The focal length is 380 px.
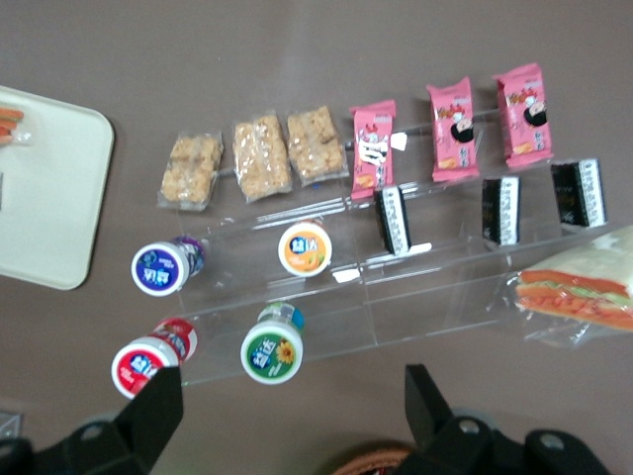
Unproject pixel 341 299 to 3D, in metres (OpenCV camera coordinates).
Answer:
(0.031, 0.091, 0.569)

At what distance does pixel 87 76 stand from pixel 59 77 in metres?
0.040

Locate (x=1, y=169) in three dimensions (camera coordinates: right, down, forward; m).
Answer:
(-0.465, -0.100, 0.550)

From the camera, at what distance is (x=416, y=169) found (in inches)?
21.48

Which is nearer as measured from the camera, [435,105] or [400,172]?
[435,105]

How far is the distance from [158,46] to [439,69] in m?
0.397

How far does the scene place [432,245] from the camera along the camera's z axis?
0.557 meters

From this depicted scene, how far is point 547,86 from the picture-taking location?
1.747 ft

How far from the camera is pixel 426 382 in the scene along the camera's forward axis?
122mm

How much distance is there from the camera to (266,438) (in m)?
0.593

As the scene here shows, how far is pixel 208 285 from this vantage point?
568 mm

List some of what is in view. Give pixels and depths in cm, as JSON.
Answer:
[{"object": "green gum", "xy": [270, 355], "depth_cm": 33.7}, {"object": "orange-lidded jar", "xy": [306, 247], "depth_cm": 38.7}]

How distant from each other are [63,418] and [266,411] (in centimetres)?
31.9

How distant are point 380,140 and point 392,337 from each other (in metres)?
0.292

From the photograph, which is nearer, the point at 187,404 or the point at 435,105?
the point at 435,105

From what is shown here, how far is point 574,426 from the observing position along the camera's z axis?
586 mm

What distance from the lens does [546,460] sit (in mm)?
84

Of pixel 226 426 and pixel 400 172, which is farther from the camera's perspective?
pixel 226 426
